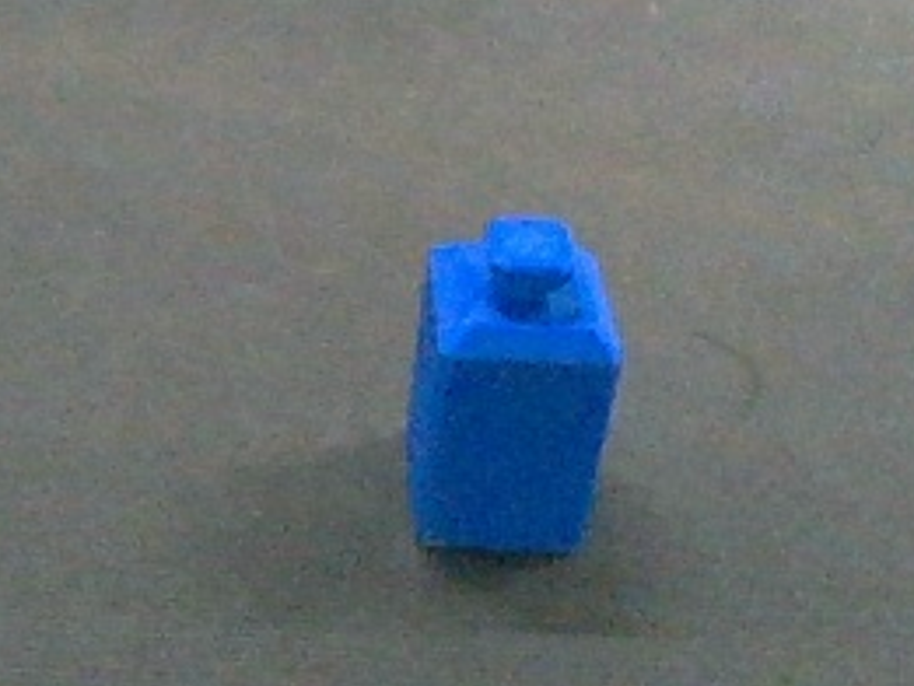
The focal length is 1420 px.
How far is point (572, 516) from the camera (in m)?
0.37
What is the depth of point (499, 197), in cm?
53.7
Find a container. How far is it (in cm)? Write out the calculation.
Pixel: (520, 355)
Edge pixels: (416, 378), (615, 391)
Size in the image = sqrt((615 - 416)^2 + (391 - 378)^2) = 199 px
Actual size ≈ 4.9 cm
Depth = focal length * actual size / size in the image = 1420 * 4.9 / 199 = 35.0 cm
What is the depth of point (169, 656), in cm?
35.1
